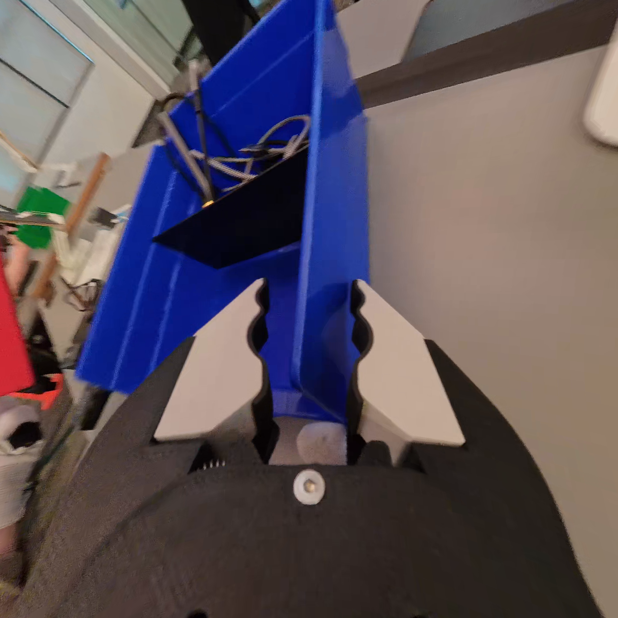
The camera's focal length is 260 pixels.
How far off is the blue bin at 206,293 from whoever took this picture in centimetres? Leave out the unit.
29.6

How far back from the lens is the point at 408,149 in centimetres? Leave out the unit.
21.6

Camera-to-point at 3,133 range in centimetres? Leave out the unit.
312.1

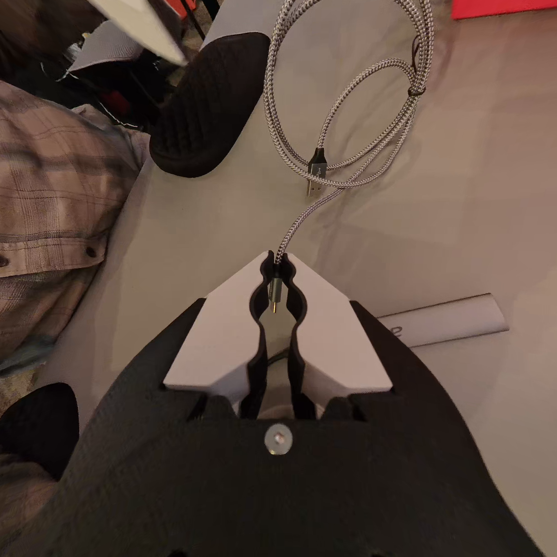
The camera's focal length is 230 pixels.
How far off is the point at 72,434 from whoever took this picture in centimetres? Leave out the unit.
22.7

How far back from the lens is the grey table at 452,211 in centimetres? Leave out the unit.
15.4

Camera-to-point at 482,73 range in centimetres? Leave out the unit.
16.9

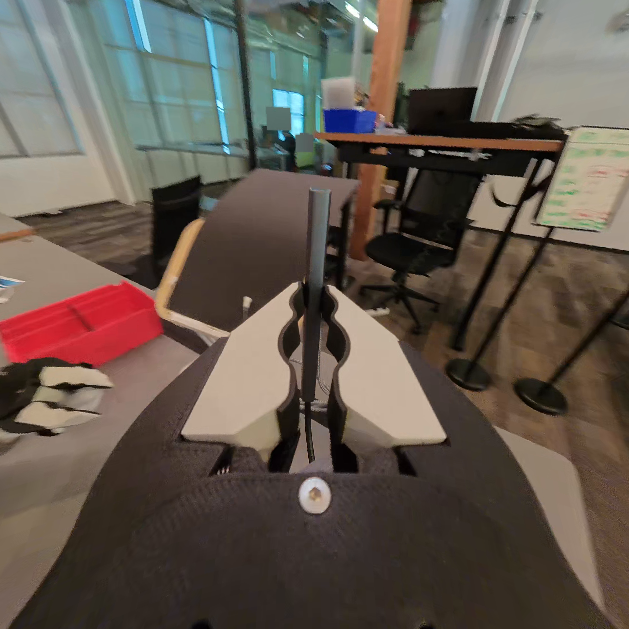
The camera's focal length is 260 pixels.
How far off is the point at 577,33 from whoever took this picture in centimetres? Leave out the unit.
263.3

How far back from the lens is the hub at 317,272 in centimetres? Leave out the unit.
12.7

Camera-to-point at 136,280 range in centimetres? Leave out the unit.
148.0

